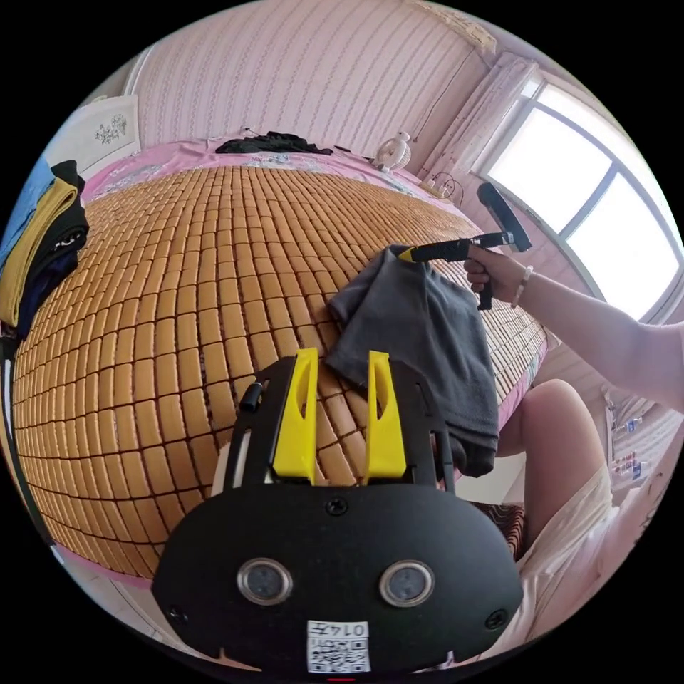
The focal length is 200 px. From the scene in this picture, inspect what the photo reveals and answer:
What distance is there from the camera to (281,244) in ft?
1.00

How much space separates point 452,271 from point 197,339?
0.57 m

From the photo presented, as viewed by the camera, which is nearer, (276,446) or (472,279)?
(276,446)

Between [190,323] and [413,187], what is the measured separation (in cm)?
153.4

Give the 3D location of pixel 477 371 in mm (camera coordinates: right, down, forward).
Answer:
(214, 37, 280)

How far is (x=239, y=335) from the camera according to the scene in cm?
19.9

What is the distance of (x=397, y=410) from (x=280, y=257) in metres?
0.29

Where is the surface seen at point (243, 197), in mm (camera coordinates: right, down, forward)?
(-231, -345, 348)

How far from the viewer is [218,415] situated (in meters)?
0.16

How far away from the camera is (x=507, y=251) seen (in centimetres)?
136.5

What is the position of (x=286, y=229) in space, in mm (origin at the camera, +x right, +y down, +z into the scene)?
(-108, -223, 328)

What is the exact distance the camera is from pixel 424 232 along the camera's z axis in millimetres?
578

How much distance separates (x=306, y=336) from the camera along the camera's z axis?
0.23 meters

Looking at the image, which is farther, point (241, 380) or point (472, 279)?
point (472, 279)

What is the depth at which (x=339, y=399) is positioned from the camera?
20.7cm

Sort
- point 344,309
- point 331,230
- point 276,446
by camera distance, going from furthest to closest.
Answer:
point 331,230 > point 344,309 > point 276,446

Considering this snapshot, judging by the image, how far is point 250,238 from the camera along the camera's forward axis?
0.934 ft

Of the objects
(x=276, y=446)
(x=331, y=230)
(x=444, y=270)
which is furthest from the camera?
(x=444, y=270)

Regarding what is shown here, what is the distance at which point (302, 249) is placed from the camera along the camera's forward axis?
311mm

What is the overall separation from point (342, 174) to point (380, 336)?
84.9 centimetres

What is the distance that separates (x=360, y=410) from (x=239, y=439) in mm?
157

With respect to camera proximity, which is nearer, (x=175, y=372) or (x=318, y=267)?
(x=175, y=372)

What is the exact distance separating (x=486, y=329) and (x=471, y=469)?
0.31 metres
